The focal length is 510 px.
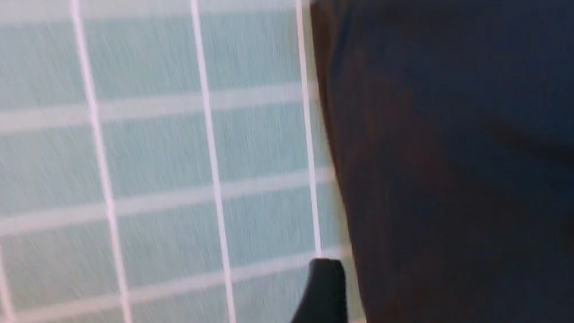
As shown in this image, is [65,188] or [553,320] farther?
[553,320]

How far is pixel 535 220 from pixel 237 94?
6.75 inches

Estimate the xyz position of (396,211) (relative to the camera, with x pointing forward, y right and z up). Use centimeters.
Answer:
(26.5, 5.7, -2.6)

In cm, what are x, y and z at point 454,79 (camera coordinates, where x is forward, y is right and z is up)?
(26.5, 8.6, 4.2)

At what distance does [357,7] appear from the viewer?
24.8 cm

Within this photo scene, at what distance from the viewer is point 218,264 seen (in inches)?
9.84

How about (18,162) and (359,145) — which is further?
(359,145)

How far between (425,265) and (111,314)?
0.520 ft

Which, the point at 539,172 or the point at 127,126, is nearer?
the point at 127,126

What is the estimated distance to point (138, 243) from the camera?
23.7 centimetres

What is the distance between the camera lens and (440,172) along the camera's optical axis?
265mm

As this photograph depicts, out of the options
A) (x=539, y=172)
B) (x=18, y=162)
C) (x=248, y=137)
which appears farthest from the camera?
(x=539, y=172)

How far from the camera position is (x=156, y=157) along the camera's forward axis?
0.769 ft

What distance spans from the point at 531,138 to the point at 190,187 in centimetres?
18.0

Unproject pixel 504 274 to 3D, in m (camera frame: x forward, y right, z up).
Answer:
(0.274, 0.116, -0.060)

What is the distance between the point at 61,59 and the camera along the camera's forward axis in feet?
0.712

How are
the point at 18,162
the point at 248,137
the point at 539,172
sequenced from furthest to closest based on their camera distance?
the point at 539,172
the point at 248,137
the point at 18,162

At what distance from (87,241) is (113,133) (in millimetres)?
50

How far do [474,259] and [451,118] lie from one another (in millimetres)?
76

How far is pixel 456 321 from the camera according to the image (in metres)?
0.272

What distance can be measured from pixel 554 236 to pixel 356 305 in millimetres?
113

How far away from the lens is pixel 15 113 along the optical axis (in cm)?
21.5

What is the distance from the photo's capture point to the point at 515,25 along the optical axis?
0.273m
